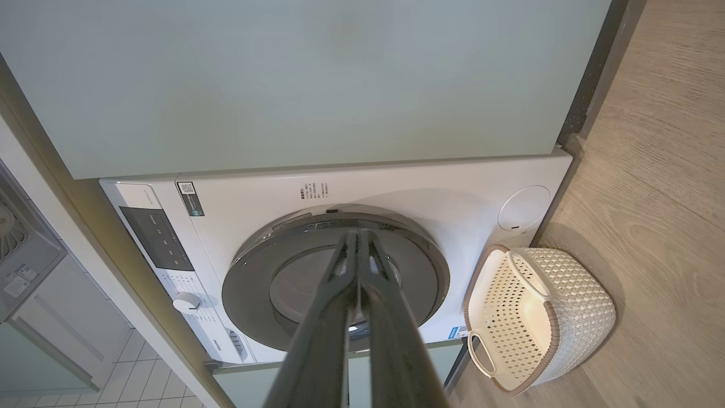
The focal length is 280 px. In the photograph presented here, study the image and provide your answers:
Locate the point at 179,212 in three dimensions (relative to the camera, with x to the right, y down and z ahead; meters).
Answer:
(-0.298, 0.014, 0.448)

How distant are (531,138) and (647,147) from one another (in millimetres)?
160

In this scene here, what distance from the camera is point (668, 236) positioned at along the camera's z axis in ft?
1.230

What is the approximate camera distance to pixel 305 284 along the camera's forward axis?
593 mm

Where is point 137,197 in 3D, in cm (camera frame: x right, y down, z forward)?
(-35.4, -1.0, 42.7)

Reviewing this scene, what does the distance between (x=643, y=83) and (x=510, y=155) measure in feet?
0.699

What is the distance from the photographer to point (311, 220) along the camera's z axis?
44.8 cm

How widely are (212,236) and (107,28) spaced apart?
12.62 inches

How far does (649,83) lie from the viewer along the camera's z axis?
38.9 centimetres

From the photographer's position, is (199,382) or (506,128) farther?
(199,382)

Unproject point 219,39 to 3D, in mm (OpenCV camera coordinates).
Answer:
(-171, -198, 326)

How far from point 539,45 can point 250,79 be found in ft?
1.318

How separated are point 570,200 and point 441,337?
52.2cm

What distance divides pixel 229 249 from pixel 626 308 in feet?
2.271

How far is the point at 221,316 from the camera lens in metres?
0.641

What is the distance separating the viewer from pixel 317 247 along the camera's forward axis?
50.9 centimetres

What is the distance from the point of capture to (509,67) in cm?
39.3

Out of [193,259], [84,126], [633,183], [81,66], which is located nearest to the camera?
[81,66]

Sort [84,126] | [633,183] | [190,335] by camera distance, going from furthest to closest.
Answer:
1. [190,335]
2. [633,183]
3. [84,126]

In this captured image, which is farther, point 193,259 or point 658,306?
point 193,259

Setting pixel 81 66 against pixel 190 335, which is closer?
pixel 81 66

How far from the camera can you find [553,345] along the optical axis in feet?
1.390

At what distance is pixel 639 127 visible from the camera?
0.408 meters
